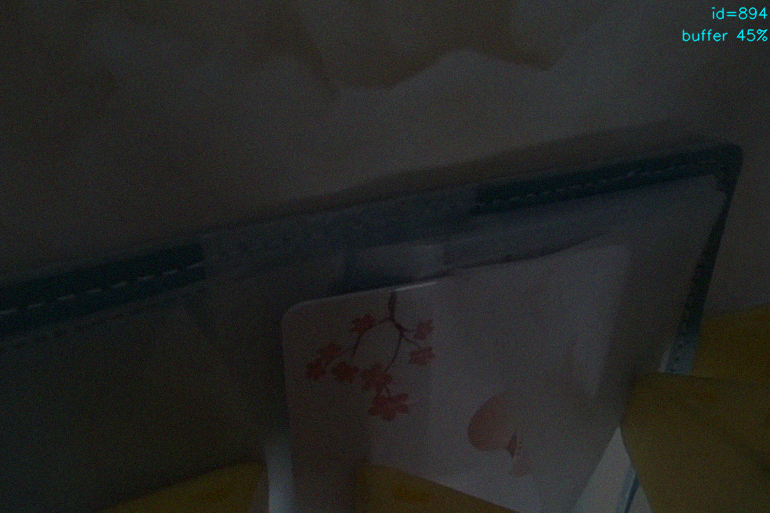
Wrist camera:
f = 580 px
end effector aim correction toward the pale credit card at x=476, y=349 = 2.7 cm to the right / 2.2 cm up
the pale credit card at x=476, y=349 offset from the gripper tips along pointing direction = 0.9 cm
